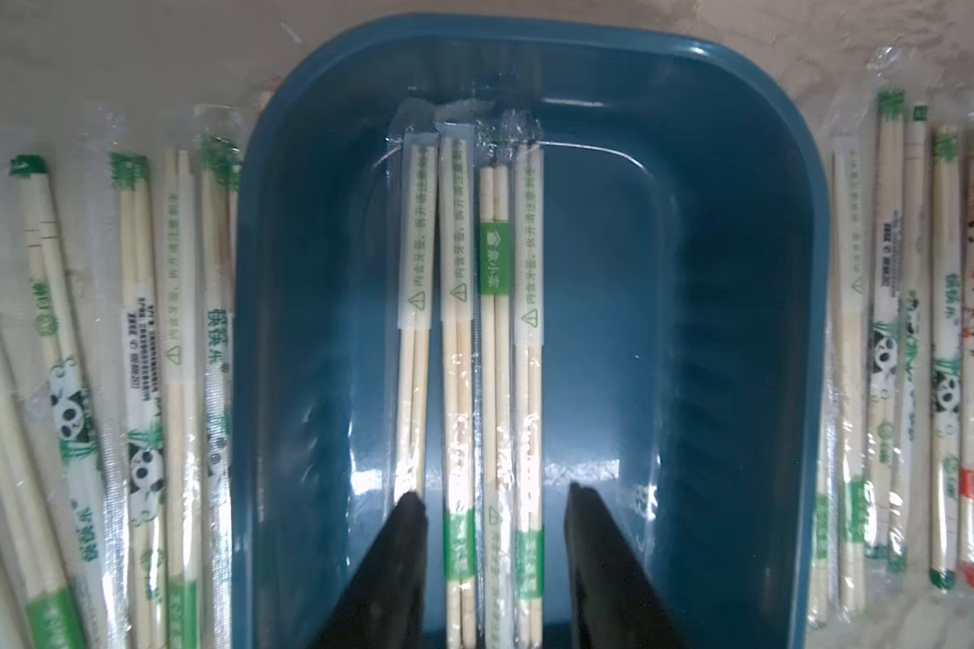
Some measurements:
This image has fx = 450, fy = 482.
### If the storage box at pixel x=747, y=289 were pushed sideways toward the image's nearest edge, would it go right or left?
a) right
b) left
a

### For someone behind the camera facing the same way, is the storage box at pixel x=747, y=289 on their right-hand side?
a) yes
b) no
a

